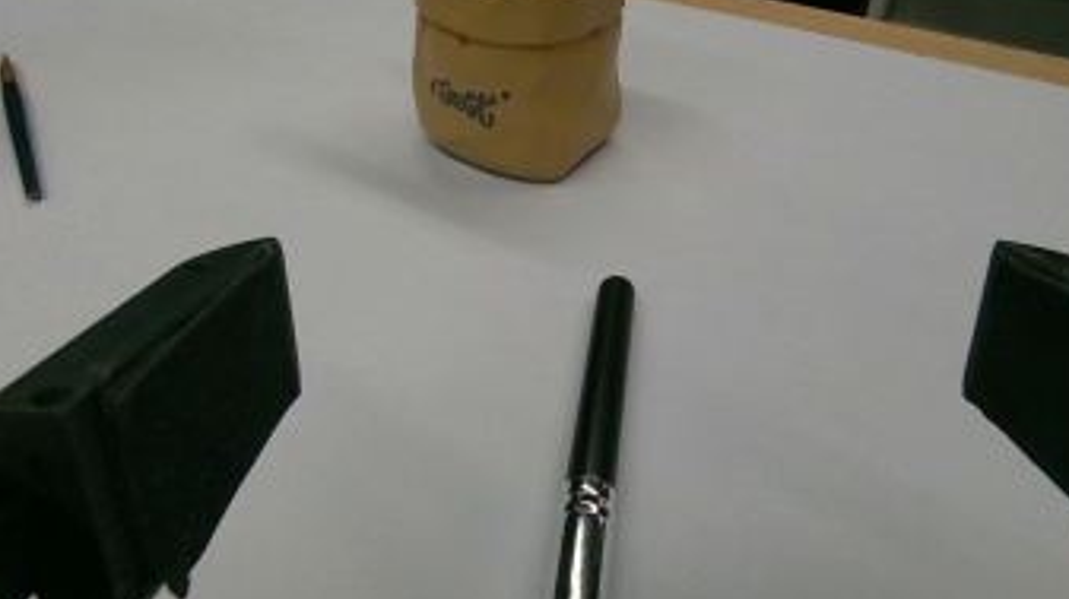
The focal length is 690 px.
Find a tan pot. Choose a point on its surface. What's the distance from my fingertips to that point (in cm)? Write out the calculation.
Where the fingertips would meet: pixel (620, 274), depth ~ 11.2 cm
Tan pot: pixel (521, 61), depth ~ 23.9 cm
Ahead = object depth - fingertip depth = 23.9 - 11.2 = 12.7 cm
Right of the fingertips ~ -2.4 cm
Down from the fingertips ~ -6.6 cm
Total distance = sqrt(ahead**2 + right**2 + down**2) = sqrt(12.7**2 + (-2.4)**2 + (-6.6)**2) = 14.5 cm
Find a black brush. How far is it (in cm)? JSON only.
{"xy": [604, 404], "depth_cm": 17.5}
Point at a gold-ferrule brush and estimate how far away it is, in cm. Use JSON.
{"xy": [20, 131], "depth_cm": 29.4}
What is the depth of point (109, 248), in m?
0.24
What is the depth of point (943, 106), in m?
0.32
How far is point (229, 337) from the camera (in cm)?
7.3
